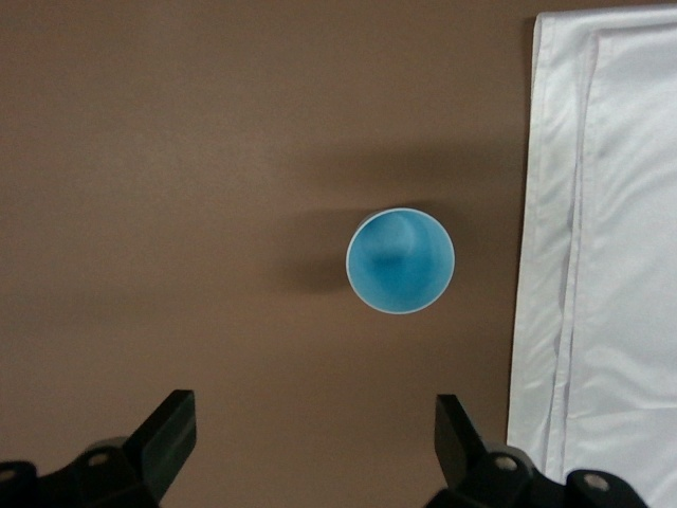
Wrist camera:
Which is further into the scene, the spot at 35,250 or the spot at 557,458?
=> spot at 557,458
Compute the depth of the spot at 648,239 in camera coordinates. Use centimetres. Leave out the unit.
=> 37.1
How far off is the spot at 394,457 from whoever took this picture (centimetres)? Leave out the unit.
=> 41.7
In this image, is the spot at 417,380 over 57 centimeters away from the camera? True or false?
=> false
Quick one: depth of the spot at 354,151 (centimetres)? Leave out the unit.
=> 34.9
